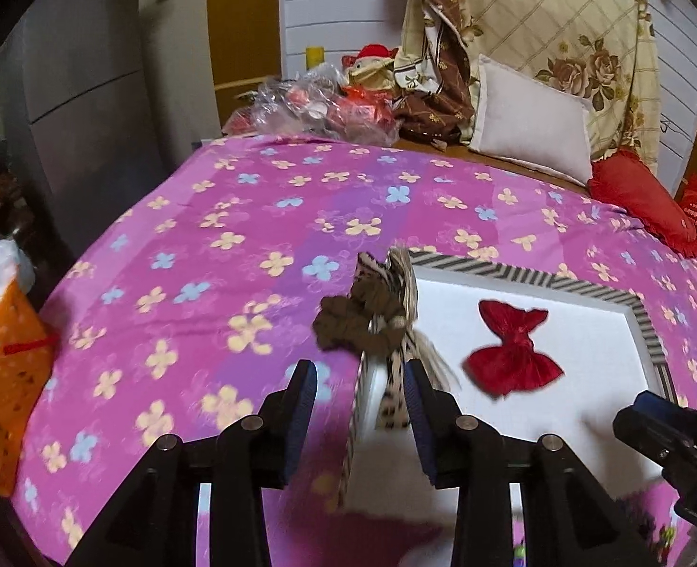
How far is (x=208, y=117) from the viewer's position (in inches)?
43.81

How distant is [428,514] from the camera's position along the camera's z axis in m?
0.146

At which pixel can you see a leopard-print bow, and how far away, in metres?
(394, 354), 0.198 metres

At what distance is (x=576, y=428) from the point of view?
0.561ft

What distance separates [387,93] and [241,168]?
516 millimetres

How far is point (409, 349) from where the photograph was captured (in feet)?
0.635

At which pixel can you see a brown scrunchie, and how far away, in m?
[352, 323], 0.209 m

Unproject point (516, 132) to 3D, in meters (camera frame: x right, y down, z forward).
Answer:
(0.464, -0.430, 0.641)

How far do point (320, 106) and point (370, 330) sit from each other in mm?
749

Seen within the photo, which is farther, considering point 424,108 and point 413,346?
point 424,108

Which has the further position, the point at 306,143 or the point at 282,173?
the point at 306,143

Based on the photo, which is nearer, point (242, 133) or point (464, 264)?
point (464, 264)

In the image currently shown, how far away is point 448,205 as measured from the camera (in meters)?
0.415

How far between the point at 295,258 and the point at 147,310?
187 mm

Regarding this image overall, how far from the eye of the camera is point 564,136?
1.987 ft

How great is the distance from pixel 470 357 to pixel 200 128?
1513 millimetres

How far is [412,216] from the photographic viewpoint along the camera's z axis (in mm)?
388

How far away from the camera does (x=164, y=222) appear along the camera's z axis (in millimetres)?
404

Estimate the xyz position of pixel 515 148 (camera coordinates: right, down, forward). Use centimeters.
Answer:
(45.8, -38.1, 65.0)

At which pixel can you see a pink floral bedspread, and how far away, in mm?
[181, 240], 368 mm
